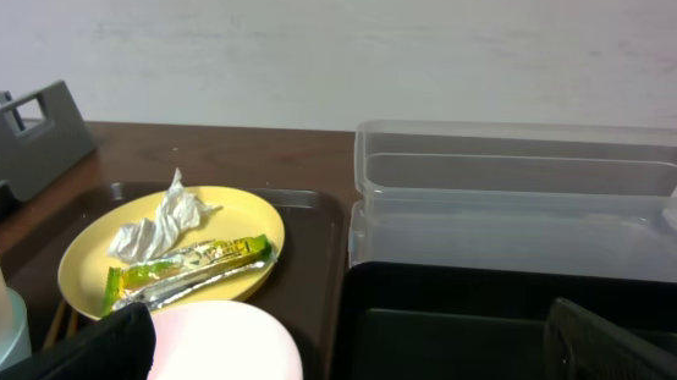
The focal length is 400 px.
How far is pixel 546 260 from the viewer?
359 millimetres

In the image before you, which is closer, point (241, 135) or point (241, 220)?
point (241, 220)

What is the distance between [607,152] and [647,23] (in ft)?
0.862

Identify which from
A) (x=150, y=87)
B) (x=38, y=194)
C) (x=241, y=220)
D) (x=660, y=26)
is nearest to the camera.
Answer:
(x=241, y=220)

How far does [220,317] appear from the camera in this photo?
0.828ft

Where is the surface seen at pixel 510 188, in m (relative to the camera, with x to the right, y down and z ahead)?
(0.177, -0.001, 0.408)

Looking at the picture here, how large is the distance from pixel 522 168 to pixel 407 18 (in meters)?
0.269

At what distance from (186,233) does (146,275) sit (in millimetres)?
68

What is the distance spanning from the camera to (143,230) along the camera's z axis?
354 mm

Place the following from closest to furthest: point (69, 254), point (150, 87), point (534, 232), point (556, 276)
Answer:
1. point (556, 276)
2. point (69, 254)
3. point (534, 232)
4. point (150, 87)

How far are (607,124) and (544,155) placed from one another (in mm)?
286

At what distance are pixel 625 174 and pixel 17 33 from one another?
824 mm

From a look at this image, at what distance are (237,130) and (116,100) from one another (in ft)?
0.665

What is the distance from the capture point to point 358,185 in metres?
0.280

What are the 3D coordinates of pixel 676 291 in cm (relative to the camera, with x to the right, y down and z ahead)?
(24.1, 7.2, 27.8)

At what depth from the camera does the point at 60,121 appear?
502mm

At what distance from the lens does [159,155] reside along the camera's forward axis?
55.0 centimetres

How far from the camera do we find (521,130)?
37.5 cm

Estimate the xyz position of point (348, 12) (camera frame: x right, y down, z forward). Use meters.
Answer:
(0.014, -0.241, 0.538)

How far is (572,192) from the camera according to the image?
40.5 centimetres

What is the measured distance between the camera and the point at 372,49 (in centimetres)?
55.9

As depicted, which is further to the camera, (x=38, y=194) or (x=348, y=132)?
(x=348, y=132)

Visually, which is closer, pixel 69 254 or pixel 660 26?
pixel 69 254
